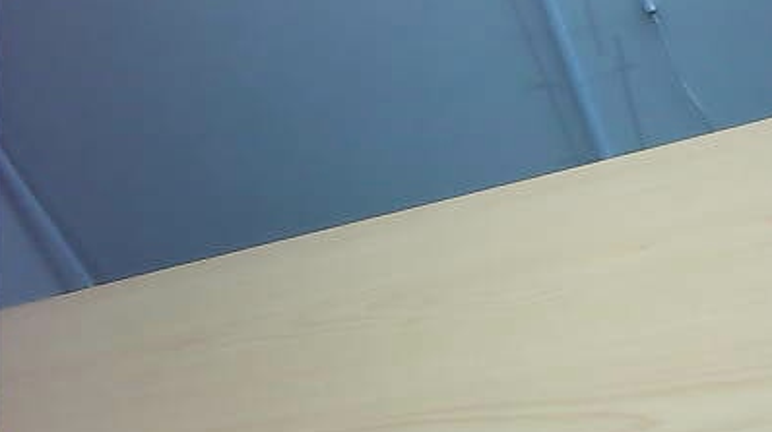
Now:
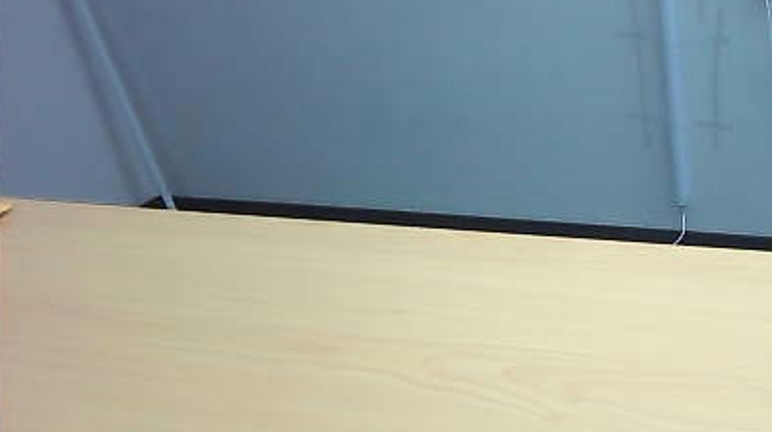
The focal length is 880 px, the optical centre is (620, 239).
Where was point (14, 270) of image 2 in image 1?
out of view
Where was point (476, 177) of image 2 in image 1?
hidden
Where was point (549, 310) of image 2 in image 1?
[416, 250]
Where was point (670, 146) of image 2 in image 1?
hidden
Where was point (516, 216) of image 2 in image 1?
hidden
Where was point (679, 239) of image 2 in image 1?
hidden
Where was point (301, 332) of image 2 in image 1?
[183, 330]
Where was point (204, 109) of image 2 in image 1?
[160, 262]
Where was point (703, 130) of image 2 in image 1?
hidden
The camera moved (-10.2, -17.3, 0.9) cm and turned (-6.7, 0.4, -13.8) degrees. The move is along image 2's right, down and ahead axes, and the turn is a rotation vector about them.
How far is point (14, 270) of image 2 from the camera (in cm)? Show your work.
Match in image 1: out of view, so can't triangulate
Estimated depth: about 85.0 cm
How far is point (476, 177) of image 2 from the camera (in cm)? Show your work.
Match in image 1: hidden, so can't triangulate
Estimated depth: about 230.0 cm
